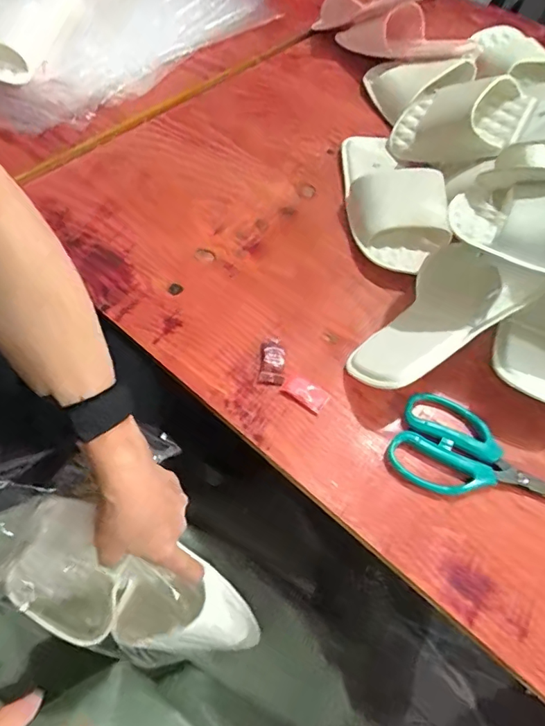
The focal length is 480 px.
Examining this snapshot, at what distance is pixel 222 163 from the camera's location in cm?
58.9

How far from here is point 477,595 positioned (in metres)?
0.34

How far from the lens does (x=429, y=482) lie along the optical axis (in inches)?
15.06

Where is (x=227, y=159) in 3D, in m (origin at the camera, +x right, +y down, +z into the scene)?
(-0.055, -0.252, 0.592)

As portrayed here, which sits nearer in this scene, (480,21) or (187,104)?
(187,104)

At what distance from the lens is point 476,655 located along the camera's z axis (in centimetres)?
73.5

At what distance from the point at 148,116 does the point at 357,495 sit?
21.68 inches

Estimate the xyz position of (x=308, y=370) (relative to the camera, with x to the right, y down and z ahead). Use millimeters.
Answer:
(33, 7, 435)

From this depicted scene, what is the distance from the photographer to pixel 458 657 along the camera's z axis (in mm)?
746

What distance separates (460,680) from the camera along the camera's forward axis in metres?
0.72

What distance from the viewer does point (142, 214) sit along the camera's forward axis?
1.731ft

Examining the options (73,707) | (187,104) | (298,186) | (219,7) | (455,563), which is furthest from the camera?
(219,7)

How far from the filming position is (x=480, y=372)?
0.44 metres

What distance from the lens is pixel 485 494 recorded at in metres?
0.38

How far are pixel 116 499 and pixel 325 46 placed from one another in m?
0.73

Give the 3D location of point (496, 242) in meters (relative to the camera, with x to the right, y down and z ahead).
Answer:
(0.177, -0.095, 0.377)

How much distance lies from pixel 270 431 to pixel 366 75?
0.54m

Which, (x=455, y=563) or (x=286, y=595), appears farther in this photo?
(x=286, y=595)

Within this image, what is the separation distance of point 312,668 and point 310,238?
1.591 ft

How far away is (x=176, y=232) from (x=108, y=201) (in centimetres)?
9.0

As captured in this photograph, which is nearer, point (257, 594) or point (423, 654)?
point (257, 594)

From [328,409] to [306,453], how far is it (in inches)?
1.76

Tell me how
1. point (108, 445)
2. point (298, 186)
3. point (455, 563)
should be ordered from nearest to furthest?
point (108, 445), point (455, 563), point (298, 186)
